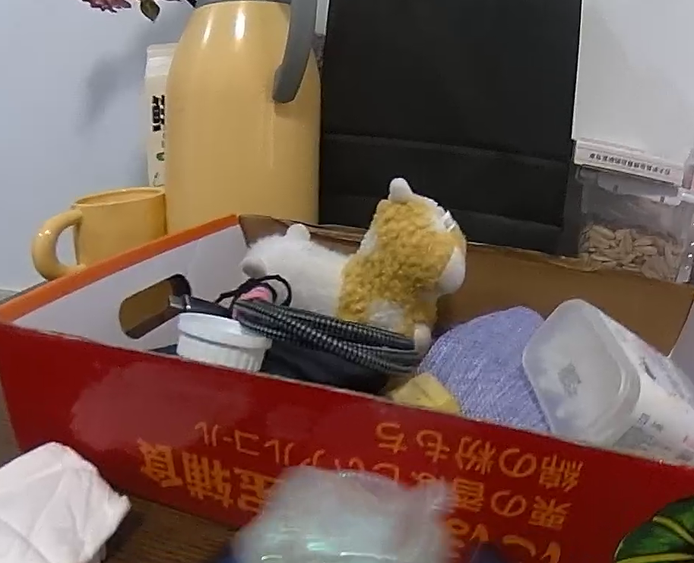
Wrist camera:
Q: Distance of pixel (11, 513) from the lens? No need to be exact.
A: 17cm
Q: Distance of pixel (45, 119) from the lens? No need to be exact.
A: 85cm
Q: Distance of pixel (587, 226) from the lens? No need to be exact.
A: 50cm
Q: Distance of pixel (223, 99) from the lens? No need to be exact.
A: 44cm
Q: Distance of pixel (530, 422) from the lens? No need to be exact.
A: 21cm
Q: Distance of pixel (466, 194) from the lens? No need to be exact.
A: 53cm
